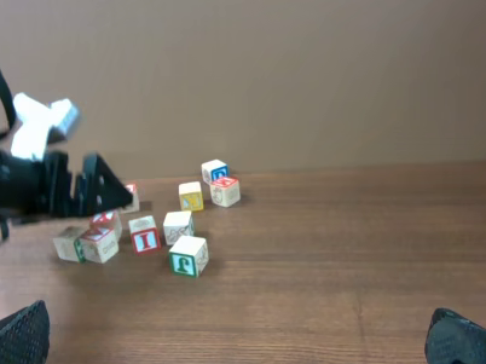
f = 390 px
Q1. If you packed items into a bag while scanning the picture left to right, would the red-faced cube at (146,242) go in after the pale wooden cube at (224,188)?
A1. no

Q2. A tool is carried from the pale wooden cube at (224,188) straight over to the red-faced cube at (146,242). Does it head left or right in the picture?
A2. left

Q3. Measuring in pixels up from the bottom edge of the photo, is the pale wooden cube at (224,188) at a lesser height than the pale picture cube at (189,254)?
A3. no

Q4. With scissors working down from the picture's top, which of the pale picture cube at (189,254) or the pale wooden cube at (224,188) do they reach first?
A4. the pale wooden cube

